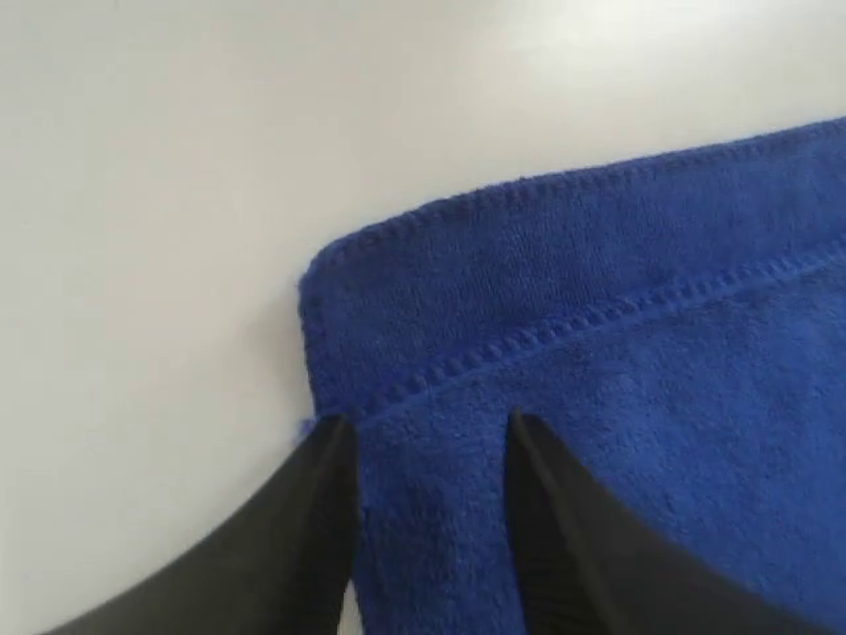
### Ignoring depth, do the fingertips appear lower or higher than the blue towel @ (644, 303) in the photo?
lower

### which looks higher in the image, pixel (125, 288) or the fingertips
pixel (125, 288)

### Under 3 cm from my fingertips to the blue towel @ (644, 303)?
no

